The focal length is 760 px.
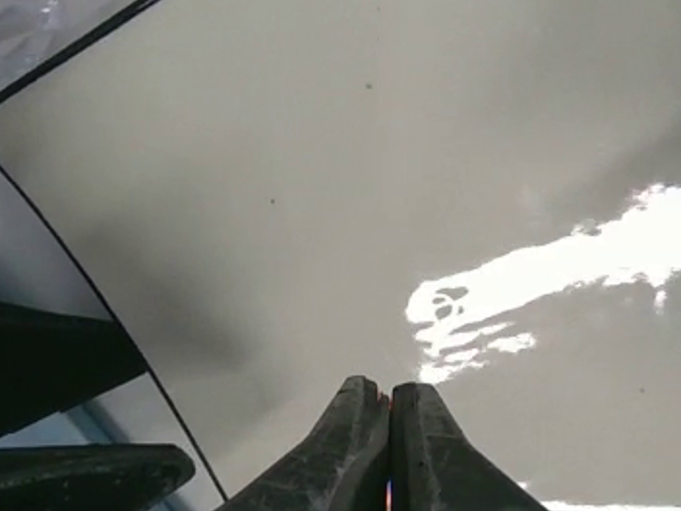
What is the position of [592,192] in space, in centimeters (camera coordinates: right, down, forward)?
(7.0, -1.7, 20.7)

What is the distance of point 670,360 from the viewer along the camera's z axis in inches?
8.63

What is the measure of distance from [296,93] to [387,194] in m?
0.040

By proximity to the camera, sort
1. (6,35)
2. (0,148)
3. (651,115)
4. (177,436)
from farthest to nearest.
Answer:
(177,436) → (0,148) → (6,35) → (651,115)

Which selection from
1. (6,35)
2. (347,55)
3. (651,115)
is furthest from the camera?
(6,35)

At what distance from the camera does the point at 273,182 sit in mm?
248

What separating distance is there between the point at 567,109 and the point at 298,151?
8.3 cm

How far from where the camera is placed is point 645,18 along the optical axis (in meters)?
0.183

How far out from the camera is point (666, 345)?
0.713 feet

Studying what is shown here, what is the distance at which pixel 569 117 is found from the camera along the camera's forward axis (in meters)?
0.201

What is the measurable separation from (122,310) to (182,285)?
0.111ft

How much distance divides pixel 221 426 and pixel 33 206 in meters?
0.110

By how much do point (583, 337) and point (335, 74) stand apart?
0.354 feet

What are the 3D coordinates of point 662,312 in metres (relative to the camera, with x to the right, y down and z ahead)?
(0.094, 0.017, 0.213)

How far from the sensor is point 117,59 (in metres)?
0.251

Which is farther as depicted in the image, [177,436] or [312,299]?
[177,436]

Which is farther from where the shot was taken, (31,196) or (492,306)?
(31,196)

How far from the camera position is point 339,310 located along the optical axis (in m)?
0.260

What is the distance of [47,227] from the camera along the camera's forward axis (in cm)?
29.4

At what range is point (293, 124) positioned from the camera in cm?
23.6

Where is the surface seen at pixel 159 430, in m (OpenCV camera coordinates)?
(-0.077, 0.075, 0.329)

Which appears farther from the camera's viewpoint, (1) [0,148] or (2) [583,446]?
(1) [0,148]

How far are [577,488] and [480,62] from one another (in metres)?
0.147
